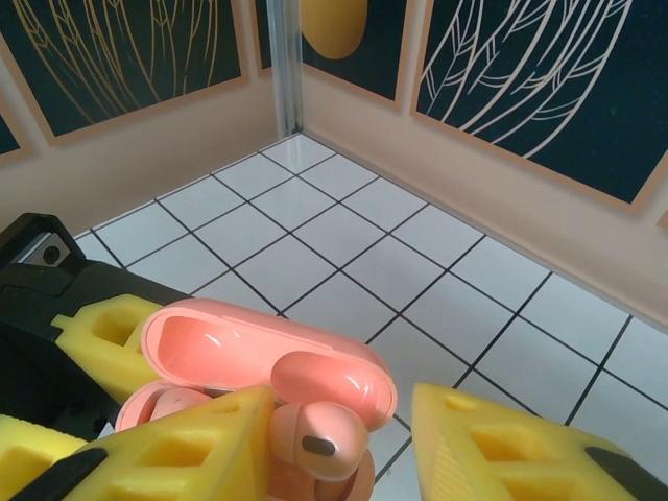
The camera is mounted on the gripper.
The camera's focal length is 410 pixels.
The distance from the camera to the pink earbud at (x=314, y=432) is 8.3 cm.
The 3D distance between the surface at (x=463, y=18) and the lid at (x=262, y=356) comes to 53.9 cm.
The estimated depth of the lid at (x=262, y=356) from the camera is 9.4 cm.
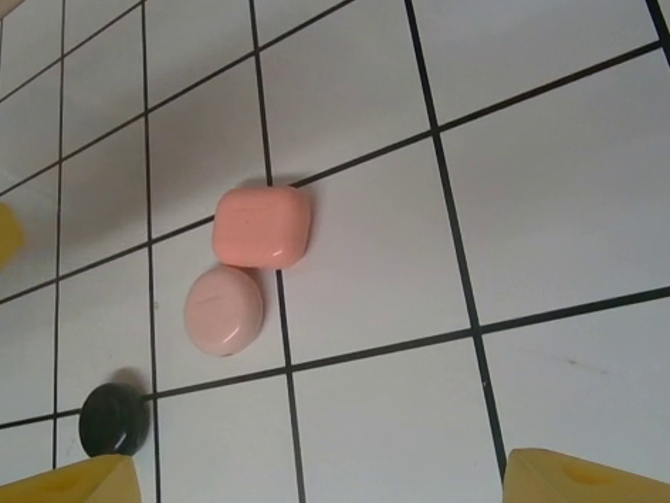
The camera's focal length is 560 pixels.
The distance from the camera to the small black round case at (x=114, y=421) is 32.4 cm.
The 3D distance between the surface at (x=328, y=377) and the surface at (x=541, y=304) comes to 10.6 cm.
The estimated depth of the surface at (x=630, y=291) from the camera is 22.2 cm.
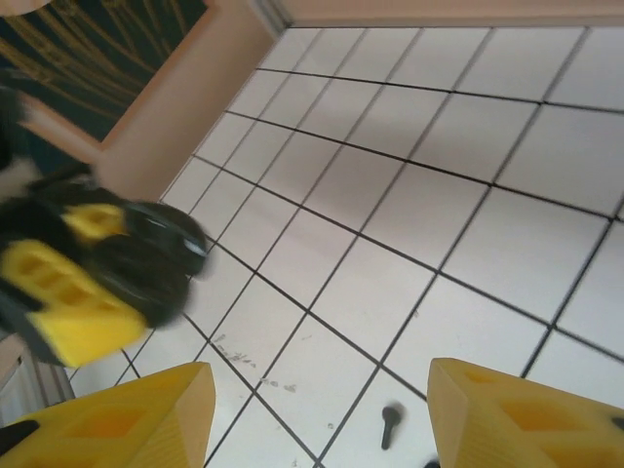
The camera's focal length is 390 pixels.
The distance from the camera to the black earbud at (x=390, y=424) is 31.5 cm.
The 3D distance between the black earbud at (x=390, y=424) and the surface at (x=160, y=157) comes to 61.2 cm.
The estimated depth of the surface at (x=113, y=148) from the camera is 66.2 cm.
